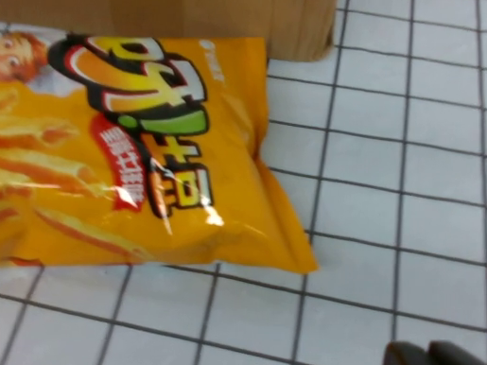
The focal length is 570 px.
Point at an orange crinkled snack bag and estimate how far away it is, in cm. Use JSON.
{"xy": [75, 149], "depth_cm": 27.4}
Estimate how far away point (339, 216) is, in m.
0.334
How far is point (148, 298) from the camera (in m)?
0.309
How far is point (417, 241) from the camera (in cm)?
32.5
